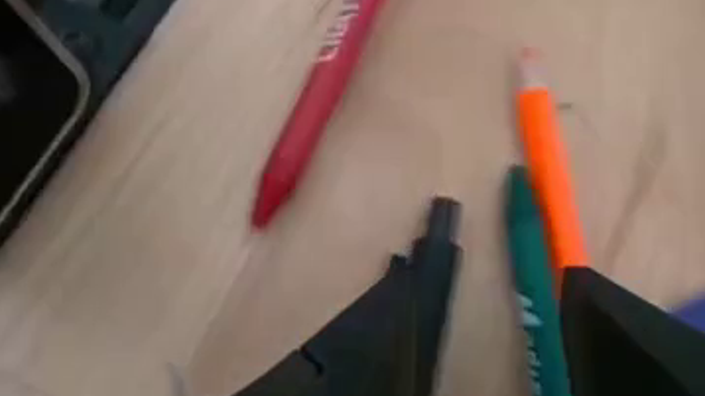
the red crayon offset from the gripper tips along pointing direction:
4.1 cm.
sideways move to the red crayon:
2.9 cm left.
